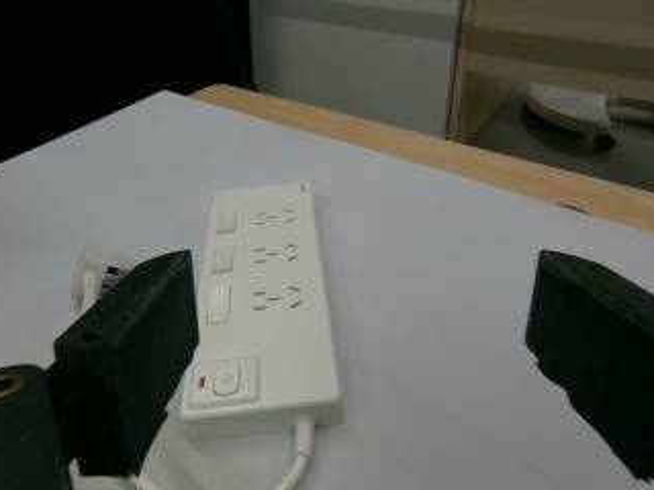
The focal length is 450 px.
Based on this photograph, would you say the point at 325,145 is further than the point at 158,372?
Yes

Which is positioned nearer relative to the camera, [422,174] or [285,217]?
[285,217]

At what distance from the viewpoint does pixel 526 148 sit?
161.6 cm

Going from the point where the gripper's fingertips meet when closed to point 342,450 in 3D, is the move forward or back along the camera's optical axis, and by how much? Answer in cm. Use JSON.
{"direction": "forward", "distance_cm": 12.2}

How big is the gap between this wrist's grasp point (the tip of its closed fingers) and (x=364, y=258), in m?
0.237

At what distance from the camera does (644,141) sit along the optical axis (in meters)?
1.603

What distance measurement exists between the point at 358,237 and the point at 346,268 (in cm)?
3.8

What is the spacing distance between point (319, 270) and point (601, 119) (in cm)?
165.7

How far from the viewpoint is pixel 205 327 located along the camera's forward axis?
27.2 cm

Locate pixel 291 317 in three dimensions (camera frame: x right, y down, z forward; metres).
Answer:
(-0.022, 0.045, 0.274)

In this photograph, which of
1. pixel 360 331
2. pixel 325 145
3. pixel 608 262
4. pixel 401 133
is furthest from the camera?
pixel 401 133

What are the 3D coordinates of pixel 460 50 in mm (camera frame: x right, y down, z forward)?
(407, -595, 1352)

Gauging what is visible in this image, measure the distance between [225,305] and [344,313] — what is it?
80mm

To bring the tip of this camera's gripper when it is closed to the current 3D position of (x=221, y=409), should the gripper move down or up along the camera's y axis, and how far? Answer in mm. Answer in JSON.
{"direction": "down", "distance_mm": 79}

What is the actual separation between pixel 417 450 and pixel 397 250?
0.160 metres

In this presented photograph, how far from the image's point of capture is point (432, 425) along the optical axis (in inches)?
9.52

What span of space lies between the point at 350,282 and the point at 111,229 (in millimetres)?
224

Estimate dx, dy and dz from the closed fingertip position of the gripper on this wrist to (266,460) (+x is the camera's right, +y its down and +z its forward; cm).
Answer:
(-3.9, 10.7, 12.0)

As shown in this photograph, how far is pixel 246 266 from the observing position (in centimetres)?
31.1

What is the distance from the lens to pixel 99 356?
0.063 m

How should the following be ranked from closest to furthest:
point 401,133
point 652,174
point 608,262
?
point 608,262, point 401,133, point 652,174

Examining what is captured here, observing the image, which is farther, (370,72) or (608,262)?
(370,72)

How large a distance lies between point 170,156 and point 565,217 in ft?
1.315

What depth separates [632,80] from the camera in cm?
118.7

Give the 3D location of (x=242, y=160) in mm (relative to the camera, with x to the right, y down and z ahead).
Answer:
(-91, -91, 477)

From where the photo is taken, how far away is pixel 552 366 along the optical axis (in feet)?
0.299

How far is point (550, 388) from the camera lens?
255 mm
